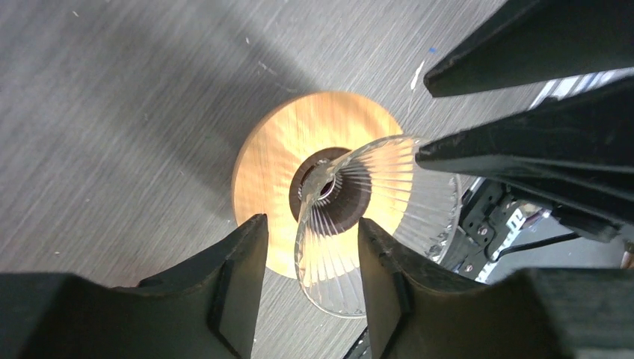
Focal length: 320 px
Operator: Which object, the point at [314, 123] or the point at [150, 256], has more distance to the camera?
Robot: the point at [150, 256]
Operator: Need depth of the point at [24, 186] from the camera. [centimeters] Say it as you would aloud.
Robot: twenty-one centimetres
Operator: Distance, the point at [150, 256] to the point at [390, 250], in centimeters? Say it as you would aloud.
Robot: twenty-three centimetres
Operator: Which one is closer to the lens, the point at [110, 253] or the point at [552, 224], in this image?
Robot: the point at [110, 253]
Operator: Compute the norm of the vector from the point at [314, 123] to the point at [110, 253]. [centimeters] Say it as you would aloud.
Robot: nineteen centimetres
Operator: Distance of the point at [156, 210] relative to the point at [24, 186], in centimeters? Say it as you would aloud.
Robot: eight centimetres
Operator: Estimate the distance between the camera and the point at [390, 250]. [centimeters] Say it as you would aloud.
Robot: ten centimetres
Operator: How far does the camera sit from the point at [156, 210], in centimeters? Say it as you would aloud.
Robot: twenty-five centimetres
